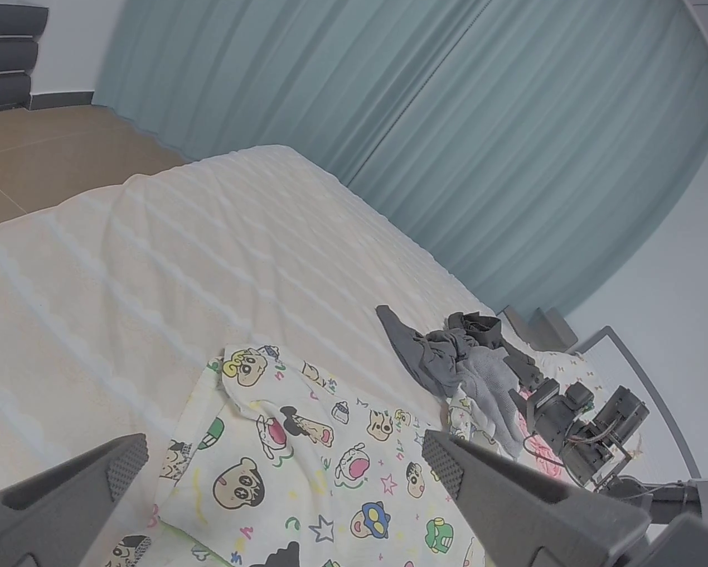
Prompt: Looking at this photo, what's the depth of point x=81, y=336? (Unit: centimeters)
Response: Approximately 17.6 cm

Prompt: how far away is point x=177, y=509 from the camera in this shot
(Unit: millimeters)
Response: Approximately 146 mm

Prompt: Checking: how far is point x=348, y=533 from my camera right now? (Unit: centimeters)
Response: Approximately 22.0 cm

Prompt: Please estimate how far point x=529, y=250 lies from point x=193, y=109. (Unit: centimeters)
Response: Approximately 206.4 cm

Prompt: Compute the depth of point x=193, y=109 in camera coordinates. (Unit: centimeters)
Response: Approximately 128.9 cm

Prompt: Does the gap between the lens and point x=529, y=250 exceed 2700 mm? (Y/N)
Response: N

